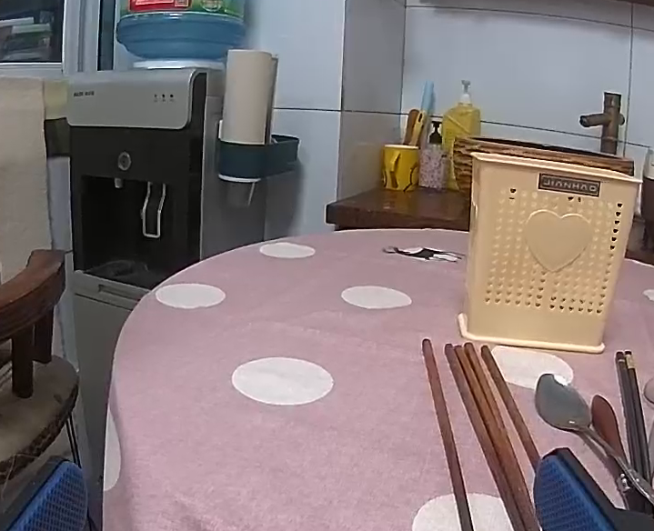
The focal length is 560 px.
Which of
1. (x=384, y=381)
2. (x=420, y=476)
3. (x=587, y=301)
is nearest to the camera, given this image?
(x=420, y=476)

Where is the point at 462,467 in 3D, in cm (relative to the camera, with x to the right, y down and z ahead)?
(7.6, 11.1, 28.9)

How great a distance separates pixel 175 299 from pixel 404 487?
1.060ft

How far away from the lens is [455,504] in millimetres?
257

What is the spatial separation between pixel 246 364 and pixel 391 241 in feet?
1.420

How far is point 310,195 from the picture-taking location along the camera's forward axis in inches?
45.52

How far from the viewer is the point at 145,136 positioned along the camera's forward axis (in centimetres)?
93.9

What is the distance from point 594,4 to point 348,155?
2.452 ft

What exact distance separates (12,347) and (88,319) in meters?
0.621

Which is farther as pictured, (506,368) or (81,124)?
(81,124)

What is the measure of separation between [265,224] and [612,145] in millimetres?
824

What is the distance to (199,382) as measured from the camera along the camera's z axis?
368 millimetres

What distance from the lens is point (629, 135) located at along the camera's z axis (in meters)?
1.207

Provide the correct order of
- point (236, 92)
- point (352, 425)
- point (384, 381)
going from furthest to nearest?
point (236, 92) > point (384, 381) > point (352, 425)

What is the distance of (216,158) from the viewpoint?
97.4 centimetres

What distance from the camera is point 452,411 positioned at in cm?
34.8

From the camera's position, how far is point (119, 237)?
105.8cm

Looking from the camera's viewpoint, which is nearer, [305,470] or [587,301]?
[305,470]

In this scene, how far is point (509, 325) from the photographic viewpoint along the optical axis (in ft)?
1.487

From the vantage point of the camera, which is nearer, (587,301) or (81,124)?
(587,301)

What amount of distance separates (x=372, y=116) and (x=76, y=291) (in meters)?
0.757

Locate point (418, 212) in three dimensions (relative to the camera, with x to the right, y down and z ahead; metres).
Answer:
(0.171, -0.100, 1.030)

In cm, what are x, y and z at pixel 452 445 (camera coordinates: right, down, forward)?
(7.4, 10.4, 30.6)
